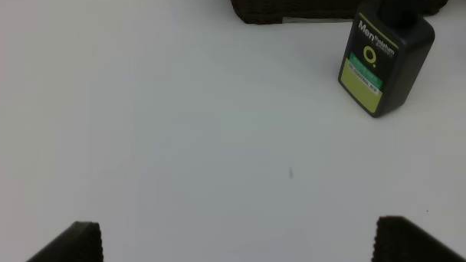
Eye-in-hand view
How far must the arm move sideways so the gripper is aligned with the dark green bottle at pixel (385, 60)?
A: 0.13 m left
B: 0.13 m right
B
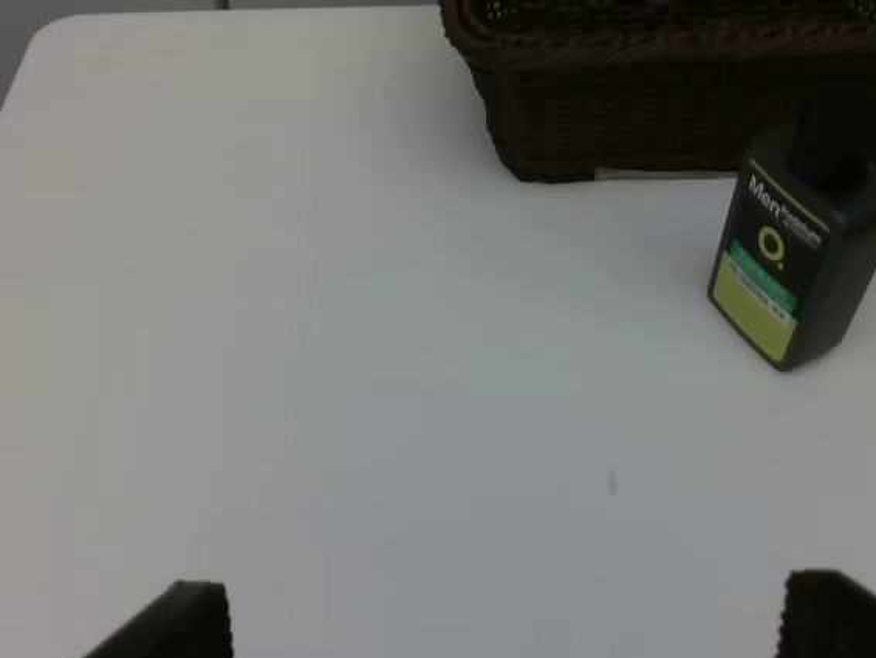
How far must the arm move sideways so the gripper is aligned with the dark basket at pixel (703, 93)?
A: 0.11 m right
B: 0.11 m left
A
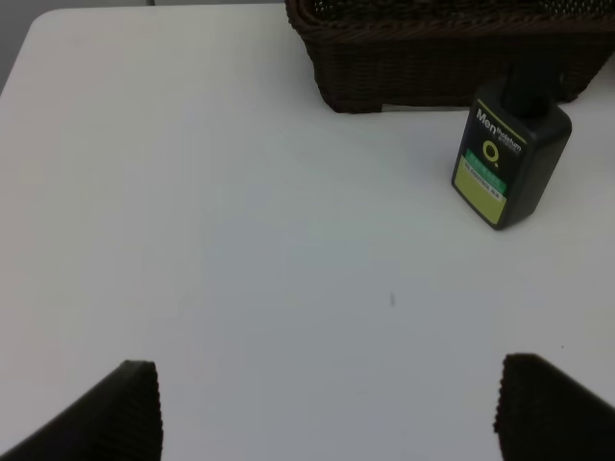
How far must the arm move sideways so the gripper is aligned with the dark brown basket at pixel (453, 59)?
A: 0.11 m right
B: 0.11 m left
A
